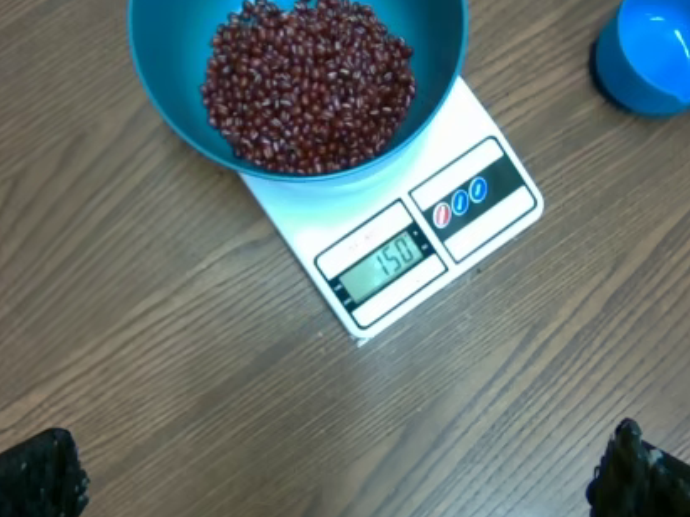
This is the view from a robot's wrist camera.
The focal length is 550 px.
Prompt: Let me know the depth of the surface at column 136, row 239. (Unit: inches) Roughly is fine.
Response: ~14 inches

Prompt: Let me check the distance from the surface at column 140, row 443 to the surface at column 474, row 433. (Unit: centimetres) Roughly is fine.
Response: ~22 centimetres

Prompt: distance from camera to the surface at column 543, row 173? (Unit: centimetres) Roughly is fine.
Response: ~37 centimetres

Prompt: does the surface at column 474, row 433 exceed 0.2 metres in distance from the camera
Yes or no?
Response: yes

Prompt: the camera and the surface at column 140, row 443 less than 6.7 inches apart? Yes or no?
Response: no

